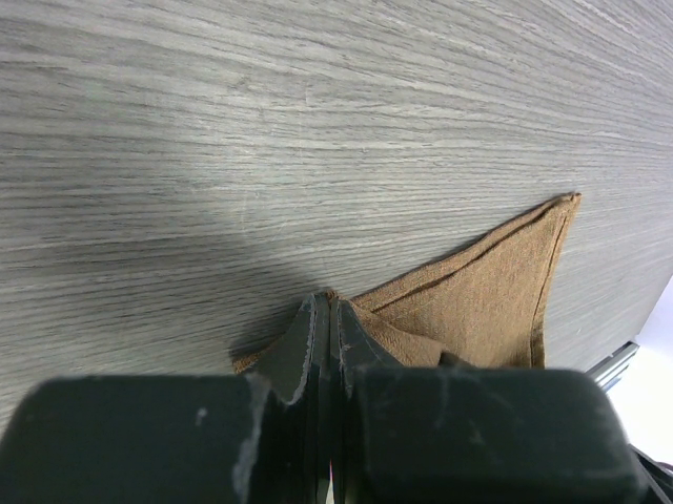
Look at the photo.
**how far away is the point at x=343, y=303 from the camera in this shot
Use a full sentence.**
The point at x=343, y=303 appears at a camera distance of 13.1 cm.

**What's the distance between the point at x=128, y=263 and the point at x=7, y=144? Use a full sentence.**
The Euclidean distance from the point at x=128, y=263 to the point at x=7, y=144 measures 3.6 cm.

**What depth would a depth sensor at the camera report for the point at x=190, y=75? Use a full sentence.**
The point at x=190, y=75 has a depth from the camera of 9.5 cm.

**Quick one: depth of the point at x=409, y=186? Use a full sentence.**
The distance between the camera and the point at x=409, y=186 comes out to 15.9 cm.

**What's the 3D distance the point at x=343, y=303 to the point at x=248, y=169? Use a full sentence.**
As the crow flies, the point at x=343, y=303 to the point at x=248, y=169 is 5.0 cm.

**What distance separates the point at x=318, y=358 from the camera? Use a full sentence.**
The camera sees the point at x=318, y=358 at a depth of 8.8 cm.

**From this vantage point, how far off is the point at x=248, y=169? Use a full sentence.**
The point at x=248, y=169 lies at roughly 11.4 cm from the camera.

